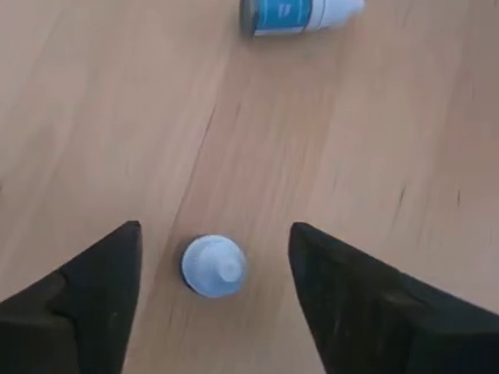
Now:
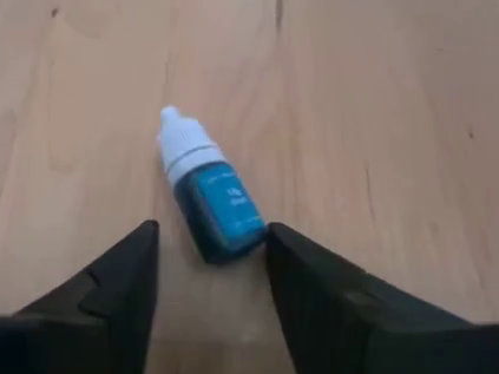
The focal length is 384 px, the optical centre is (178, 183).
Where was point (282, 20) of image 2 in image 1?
out of view
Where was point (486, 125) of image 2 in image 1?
out of view
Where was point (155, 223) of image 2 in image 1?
on the gripper
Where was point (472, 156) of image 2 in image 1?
[492, 17]
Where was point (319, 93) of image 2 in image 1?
out of view
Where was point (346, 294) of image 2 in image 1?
on the gripper
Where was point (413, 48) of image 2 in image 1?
out of view
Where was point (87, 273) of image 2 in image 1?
on the gripper
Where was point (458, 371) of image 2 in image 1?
on the gripper
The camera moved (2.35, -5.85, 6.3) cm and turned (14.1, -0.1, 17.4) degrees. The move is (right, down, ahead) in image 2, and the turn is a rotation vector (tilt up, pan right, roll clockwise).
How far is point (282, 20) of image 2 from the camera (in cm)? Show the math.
Match in image 1: out of view, so can't triangulate
Estimated depth ≈ 13.7 cm
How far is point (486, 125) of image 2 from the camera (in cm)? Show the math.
Match in image 1: out of view, so can't triangulate
Estimated depth ≈ 12.0 cm
